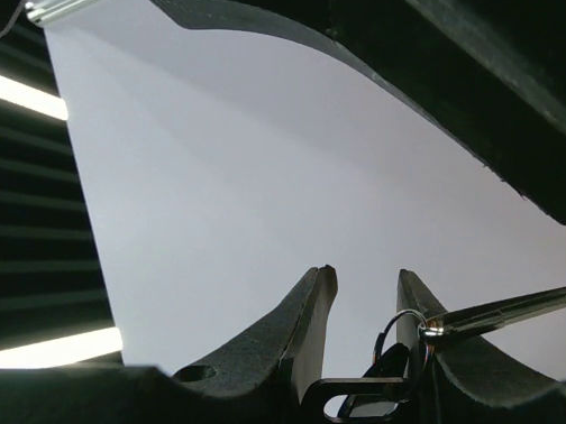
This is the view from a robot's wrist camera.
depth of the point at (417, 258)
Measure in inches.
27.9in.
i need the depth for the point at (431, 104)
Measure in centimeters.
10.4cm.
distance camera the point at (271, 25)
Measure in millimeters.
122mm.
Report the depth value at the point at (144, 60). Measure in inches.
35.8in.
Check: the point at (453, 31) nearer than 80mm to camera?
Yes.
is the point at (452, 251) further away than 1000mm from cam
No.
